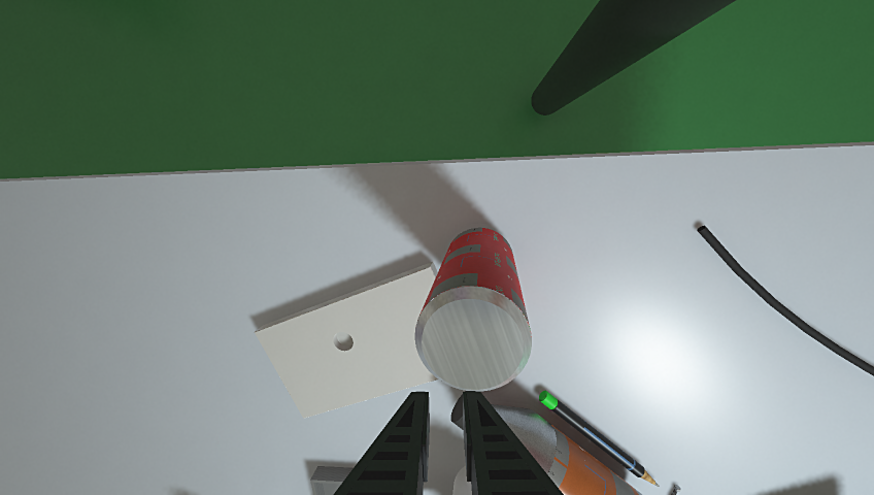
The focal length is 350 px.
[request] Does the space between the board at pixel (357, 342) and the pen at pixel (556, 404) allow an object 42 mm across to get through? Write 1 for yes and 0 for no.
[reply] 1
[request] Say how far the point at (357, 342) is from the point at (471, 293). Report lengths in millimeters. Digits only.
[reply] 186
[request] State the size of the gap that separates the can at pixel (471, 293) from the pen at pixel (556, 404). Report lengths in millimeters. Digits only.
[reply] 103
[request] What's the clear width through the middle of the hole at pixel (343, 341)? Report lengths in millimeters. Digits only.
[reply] 18
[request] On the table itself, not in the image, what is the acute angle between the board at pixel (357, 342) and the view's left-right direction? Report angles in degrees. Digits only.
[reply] 23
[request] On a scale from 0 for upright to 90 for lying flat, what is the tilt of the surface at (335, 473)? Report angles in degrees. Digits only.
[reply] 0
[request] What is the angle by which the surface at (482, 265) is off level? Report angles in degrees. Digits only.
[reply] 90
